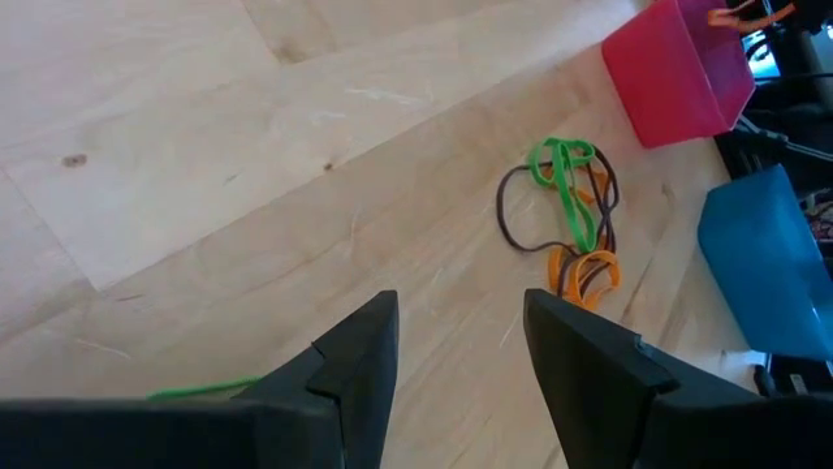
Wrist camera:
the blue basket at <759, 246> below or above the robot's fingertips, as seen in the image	above
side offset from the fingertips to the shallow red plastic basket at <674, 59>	19.8 cm right
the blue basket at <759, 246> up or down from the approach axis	down
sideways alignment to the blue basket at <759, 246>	31.1 cm right
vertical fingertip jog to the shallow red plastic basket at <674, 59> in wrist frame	7.7 cm up
